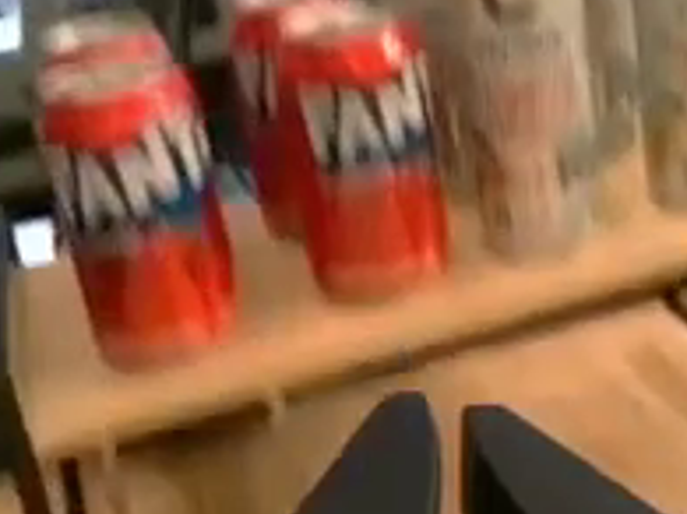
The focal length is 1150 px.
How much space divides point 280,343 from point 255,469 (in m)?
0.20

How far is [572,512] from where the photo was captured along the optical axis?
81 mm

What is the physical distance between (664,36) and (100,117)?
254 mm

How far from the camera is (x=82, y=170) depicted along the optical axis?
1.465ft

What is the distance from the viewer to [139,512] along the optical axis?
0.65m

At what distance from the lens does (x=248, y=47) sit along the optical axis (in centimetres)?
55.5

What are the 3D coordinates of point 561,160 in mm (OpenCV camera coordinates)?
(97, -43, 503)

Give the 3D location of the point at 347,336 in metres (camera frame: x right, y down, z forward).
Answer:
(0.002, 0.033, 0.485)

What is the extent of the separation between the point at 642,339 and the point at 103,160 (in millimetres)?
414

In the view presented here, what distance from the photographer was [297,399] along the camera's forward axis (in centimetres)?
73.8

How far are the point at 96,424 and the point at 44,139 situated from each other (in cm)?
11.6

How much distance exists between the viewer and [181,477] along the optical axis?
0.67m

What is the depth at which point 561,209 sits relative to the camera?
51.1 cm

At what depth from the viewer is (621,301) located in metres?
0.79

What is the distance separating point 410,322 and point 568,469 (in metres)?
0.40

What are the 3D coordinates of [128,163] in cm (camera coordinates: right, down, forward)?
(-8.3, -3.6, 44.4)

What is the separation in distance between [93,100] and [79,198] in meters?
0.04

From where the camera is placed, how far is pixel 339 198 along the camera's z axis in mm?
486
